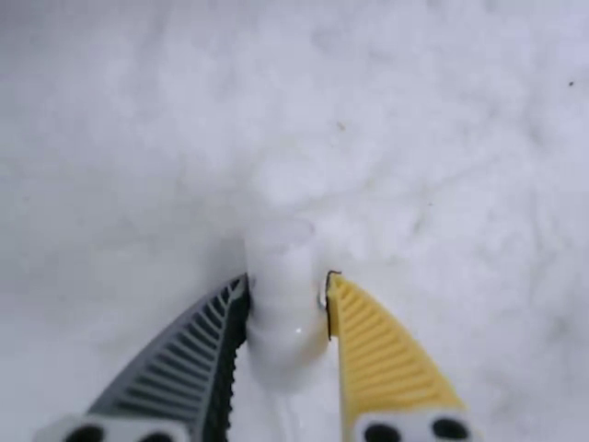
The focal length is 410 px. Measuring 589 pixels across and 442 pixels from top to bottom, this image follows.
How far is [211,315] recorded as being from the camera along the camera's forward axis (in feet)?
0.363

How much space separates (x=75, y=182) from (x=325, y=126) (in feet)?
0.275

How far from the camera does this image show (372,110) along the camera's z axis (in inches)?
5.23

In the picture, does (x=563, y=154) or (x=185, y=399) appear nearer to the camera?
(x=185, y=399)

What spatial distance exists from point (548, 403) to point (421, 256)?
0.246ft

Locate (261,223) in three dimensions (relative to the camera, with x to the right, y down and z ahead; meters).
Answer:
(-0.012, 0.000, 0.139)

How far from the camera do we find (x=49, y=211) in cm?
13.8

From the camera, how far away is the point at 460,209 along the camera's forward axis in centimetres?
13.9

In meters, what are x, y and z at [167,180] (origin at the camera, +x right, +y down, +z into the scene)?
(-0.042, -0.014, 0.137)

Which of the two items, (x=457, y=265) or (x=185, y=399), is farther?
(x=457, y=265)

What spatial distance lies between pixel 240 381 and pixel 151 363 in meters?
0.054

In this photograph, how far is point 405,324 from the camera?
0.484ft

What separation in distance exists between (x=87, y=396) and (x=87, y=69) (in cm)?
11.3

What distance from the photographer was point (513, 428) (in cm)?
15.5

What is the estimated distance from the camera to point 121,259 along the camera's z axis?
5.58 inches

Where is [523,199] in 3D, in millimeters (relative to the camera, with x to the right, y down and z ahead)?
(75, -8, 137)

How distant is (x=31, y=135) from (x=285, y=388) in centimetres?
11.5

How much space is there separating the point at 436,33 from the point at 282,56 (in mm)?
48

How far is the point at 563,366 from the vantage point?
0.149m

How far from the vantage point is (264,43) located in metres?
0.129
